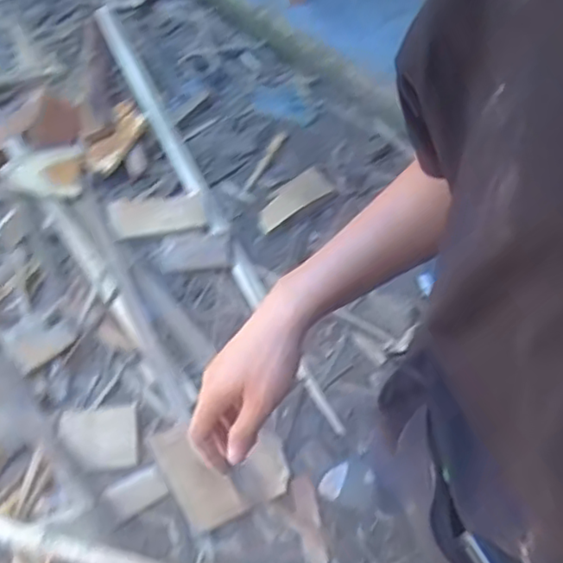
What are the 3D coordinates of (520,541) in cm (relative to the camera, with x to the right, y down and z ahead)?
(14.9, 16.2, 39.8)

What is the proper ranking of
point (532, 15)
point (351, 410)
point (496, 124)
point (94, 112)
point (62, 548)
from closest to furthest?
point (532, 15) → point (496, 124) → point (62, 548) → point (351, 410) → point (94, 112)

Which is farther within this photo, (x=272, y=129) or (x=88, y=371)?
(x=272, y=129)

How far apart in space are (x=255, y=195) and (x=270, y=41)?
833 millimetres

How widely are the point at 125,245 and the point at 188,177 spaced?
1.000ft

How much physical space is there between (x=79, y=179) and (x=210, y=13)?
1.094 meters

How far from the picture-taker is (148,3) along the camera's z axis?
2.680 meters

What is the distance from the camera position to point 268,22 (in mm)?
2495

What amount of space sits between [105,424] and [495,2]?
1381 millimetres

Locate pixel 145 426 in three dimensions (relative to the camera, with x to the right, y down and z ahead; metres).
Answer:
(-0.318, 0.338, 1.506)

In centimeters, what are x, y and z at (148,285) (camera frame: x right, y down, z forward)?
(-35.2, 1.0, 169.7)

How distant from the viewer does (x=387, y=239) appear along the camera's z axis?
52.5cm

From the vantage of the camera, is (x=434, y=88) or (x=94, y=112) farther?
(x=94, y=112)

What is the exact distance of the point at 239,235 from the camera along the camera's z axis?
1.796 m

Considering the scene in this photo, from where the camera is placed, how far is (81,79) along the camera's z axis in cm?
223.0

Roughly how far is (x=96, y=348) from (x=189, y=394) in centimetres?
25.9

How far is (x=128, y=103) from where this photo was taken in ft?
6.804

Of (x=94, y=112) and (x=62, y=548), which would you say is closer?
(x=62, y=548)

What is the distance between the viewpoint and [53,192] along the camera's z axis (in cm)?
184.2

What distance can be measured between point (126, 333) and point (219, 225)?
41.0 cm

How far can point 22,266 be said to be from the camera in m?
1.735

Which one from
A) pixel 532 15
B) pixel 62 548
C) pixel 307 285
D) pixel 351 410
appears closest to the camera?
pixel 532 15

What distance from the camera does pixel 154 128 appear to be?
1995mm
